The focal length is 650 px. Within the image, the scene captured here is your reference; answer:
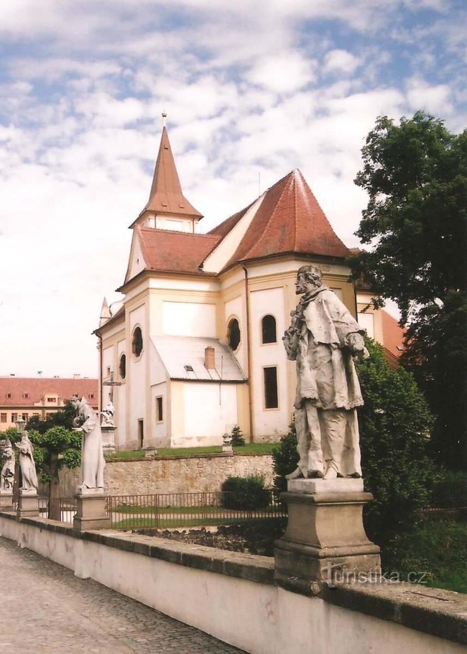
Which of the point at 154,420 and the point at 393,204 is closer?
the point at 393,204

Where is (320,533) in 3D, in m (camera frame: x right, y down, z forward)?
(0.63, 1.49, 4.69)

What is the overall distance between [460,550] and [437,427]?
5107 mm

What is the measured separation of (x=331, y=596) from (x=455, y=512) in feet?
68.7

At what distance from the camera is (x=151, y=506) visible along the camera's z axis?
75.5ft

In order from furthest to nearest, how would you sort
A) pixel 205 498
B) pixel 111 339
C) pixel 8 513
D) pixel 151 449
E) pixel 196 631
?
1. pixel 111 339
2. pixel 151 449
3. pixel 205 498
4. pixel 8 513
5. pixel 196 631

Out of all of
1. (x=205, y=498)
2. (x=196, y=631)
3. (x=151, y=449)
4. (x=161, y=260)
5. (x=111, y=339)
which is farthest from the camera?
(x=111, y=339)

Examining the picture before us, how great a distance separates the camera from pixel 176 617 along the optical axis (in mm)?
7020

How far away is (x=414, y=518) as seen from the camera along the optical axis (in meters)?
21.0

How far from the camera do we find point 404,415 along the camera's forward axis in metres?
20.6

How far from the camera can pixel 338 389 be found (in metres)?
5.00

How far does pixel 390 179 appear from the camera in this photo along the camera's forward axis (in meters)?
27.8

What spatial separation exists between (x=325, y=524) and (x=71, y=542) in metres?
7.65

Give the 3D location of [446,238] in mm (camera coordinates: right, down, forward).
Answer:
(8370, -3479, 25547)

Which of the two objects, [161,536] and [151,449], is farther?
[151,449]

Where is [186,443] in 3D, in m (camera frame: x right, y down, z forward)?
(-2.36, 5.88, 32.72)

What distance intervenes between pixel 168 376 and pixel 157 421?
2.69 metres

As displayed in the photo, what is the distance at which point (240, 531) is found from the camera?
2172cm

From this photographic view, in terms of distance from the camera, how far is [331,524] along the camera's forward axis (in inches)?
187

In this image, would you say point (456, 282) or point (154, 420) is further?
point (154, 420)

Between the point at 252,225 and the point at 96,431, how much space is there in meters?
29.0

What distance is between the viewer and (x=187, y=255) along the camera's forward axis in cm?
3822

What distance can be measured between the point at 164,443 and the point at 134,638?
27.0 m
